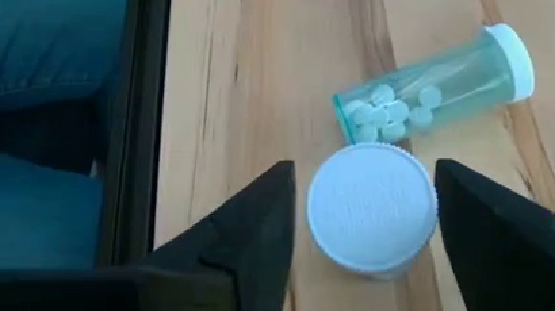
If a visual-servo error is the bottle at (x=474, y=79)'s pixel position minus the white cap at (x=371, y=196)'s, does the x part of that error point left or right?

Right

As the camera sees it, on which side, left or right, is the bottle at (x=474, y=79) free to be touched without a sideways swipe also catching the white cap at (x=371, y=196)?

Right

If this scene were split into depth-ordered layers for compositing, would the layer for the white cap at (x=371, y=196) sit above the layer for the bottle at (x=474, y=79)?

Yes

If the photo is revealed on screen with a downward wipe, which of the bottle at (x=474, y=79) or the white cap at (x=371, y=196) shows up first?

The bottle

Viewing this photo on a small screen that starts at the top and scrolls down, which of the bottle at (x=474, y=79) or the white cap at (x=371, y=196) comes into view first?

The bottle

